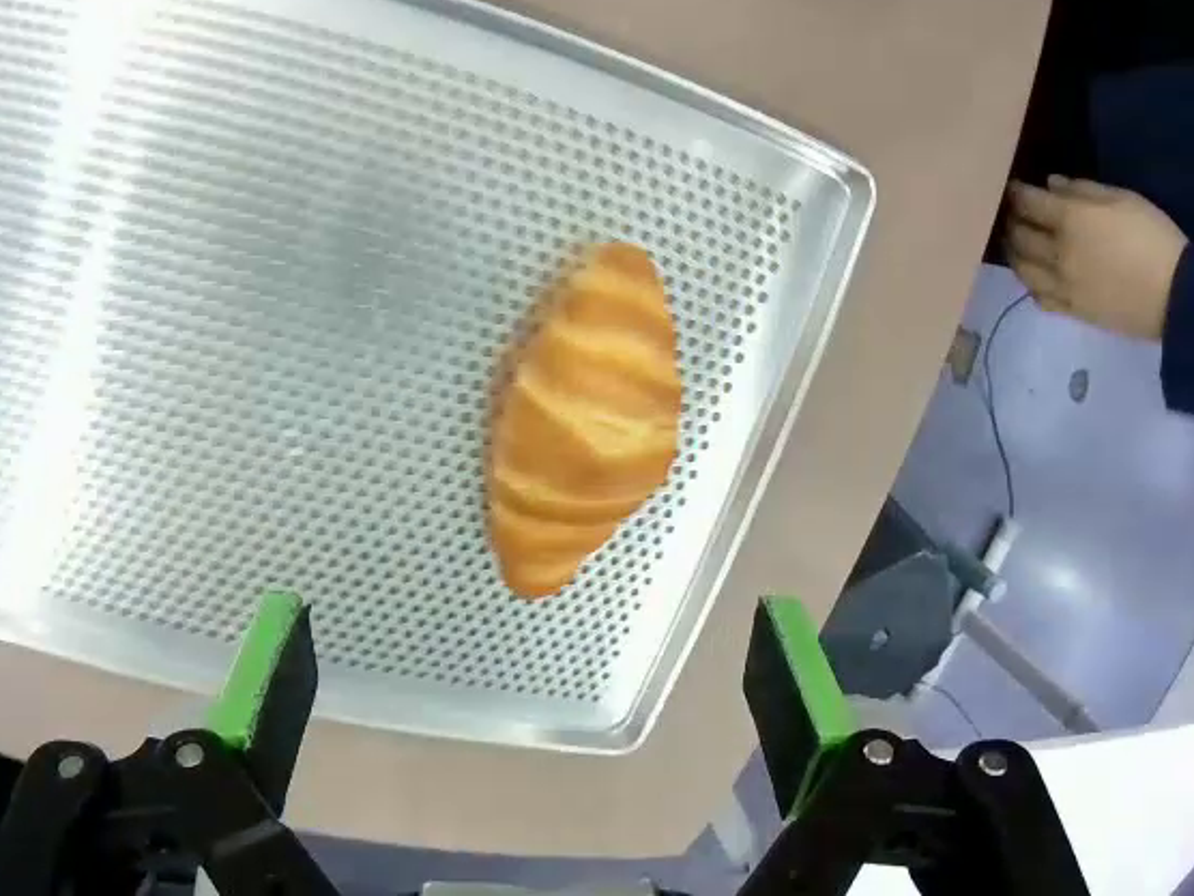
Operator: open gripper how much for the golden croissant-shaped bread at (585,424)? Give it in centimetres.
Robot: 6.7 cm
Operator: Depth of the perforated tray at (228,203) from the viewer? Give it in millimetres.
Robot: 269 mm
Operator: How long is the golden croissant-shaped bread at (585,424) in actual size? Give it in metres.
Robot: 0.131 m
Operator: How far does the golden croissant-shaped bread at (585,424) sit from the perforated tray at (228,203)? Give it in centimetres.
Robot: 15.4 cm
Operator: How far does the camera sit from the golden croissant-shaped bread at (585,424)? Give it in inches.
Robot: 10.6 in
